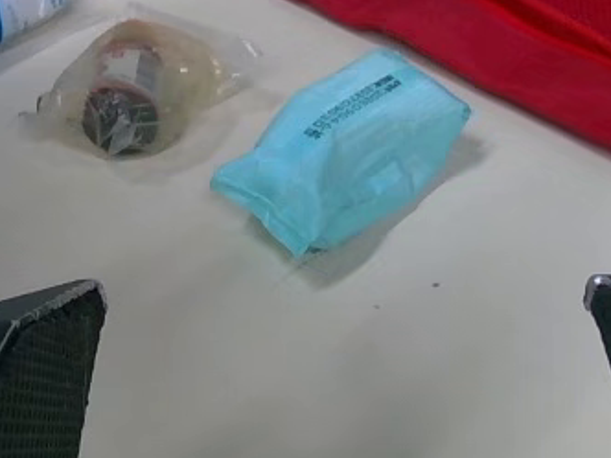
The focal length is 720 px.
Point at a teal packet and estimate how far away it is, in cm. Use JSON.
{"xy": [361, 140], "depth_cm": 22.4}
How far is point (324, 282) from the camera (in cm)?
21.4
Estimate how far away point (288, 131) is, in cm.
22.0
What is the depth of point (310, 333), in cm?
20.1
